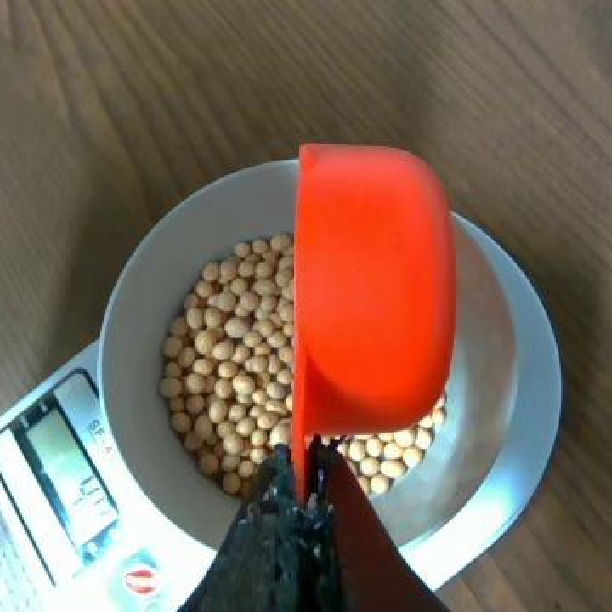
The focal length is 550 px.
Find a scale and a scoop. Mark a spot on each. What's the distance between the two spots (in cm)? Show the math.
Scale: at (101, 563), depth ≈ 20.9 cm
Scoop: at (373, 303), depth ≈ 9.0 cm
Offset across the image ≈ 13.1 cm
Depth offset = 20.9 - 9.0 = 11.9 cm
Total distance = √(offset across the image² + depth offset²) = √(13.1² + 11.9²) = 17.7 cm
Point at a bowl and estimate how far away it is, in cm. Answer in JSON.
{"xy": [242, 209], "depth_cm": 18.3}
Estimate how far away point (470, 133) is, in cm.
26.3
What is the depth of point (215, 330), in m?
0.190
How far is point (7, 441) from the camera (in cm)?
22.8
